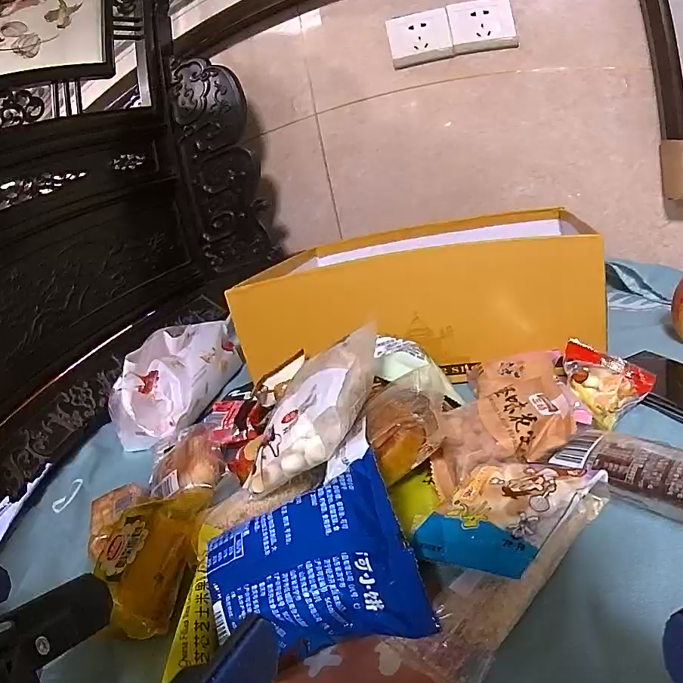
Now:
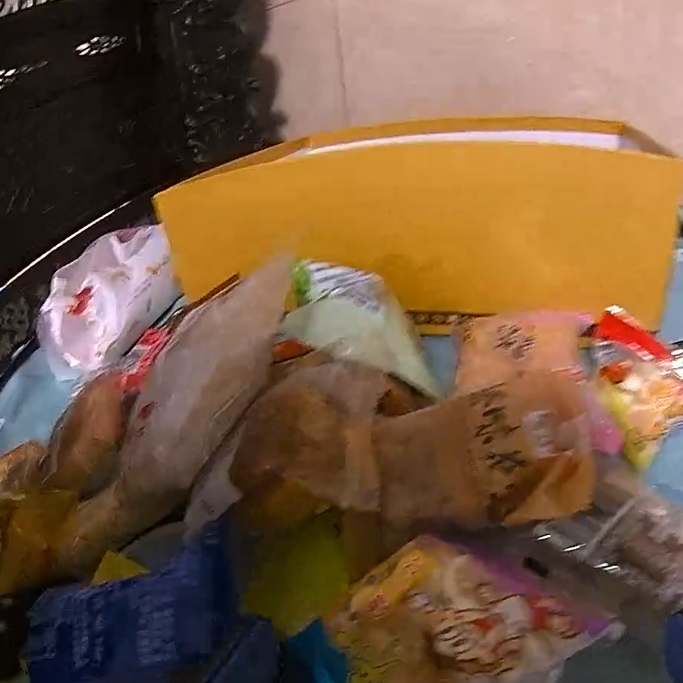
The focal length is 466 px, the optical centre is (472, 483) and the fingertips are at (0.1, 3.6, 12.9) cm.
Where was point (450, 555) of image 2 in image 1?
[505, 464]
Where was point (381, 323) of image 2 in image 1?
[429, 365]
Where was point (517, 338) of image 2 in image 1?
[513, 368]
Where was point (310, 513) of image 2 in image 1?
[410, 468]
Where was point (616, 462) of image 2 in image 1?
[590, 426]
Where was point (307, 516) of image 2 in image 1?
[407, 471]
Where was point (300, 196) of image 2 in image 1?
[339, 289]
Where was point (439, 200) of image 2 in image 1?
[446, 287]
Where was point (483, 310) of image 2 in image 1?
[484, 359]
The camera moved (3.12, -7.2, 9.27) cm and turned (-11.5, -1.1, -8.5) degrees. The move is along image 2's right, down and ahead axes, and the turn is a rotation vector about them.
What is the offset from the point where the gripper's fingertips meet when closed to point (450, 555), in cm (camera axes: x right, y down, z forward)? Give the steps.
Match in image 1: (505, 464)
Lens distortion: small
Without the rotation = (505, 464) rotated by (11.5, 1.1, 8.5) degrees = (525, 374)
Parallax in y = 374 - 555 = -181 px
Pixels from centre = 374 - 483 = -109 px
Depth = (focal length * move down - pixels from centre * move ahead) / parallax = (466 * (-7.2) - (-109) * 9.27) / (-181) = (-3355.2 - (-1010.43)) / (-181) = -2344.77 / (-181) = 13.0 cm
Right of the camera = (x - centre x) * depth / focal length = (450 - 472) * 13.0 / 466 = -0.6 cm
Down from the camera = (y - centre y) * depth / focal length = (555 - 483) * 13.0 / 466 = 2.0 cm
From the fingertips = (right, down, depth) - fingertips = (-0.6, 2.0, 13.0) - (0.1, 3.6, 12.9) = (-0.7, -1.6, 0.1) cm
Is that point where the fingertips would close? maybe
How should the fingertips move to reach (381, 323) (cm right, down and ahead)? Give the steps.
Match in image 1: (429, 365)
Lens distortion: small
Without the rotation = (429, 365) rotated by (11.5, 1.1, 8.5) degrees = (462, 254)
Parallax in x = 462 - 381 = 81 px
Pixels from centre = 462 - 472 = -10 px
Depth = (focal length * move right - pixels from centre * move ahead) / parallax = (466 * 3.12 - (-10) * 9.27) / 81 = (1453.92 - (-92.7)) / 81 = 1546.62 / 81 = 19.1 cm
Right of the camera: about -4.0 cm
Down from the camera: about -6.9 cm
From the fingertips = (right, down, depth) - fingertips = (-4.0, -6.9, 19.1) - (0.1, 3.6, 12.9) = (-4.1, -10.5, 6.2) cm
Is that point where the fingertips would close? no
